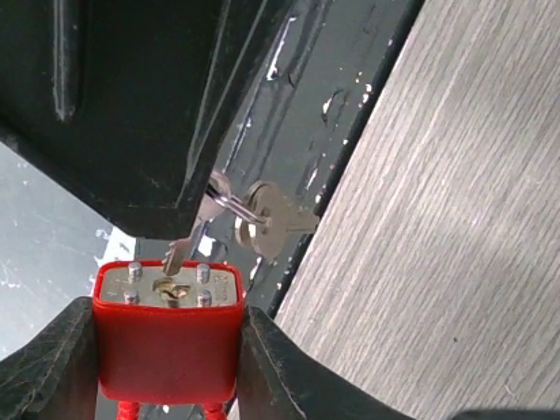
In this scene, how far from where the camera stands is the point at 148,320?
12.4 centimetres

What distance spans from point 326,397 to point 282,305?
0.250 metres

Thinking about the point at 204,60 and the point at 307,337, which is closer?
the point at 204,60

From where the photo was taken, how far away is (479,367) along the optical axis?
0.952 feet

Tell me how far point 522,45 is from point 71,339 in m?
0.246

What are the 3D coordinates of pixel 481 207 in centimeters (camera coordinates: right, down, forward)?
(9.1, -0.1, 29.0)

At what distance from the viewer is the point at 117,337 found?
4.94 inches

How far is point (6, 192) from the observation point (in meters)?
0.443

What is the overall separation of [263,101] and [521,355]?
0.600 ft

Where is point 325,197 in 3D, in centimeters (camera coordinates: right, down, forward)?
(2.3, -0.6, 32.4)

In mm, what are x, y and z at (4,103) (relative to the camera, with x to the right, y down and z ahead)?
(-39, -15, 80)

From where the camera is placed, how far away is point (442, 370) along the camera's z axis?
0.298m

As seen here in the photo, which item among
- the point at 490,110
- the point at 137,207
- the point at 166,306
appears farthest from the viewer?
the point at 490,110

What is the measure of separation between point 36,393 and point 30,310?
0.390 meters

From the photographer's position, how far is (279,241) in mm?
124

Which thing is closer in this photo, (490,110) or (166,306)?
(166,306)

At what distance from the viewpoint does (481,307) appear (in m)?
0.290

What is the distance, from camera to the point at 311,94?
326 mm

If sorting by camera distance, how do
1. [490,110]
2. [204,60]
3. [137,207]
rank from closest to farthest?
[204,60] < [137,207] < [490,110]

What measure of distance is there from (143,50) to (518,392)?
26.2 centimetres

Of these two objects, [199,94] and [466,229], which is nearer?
[199,94]

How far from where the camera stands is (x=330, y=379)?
9.6cm

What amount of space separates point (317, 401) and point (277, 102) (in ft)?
0.870
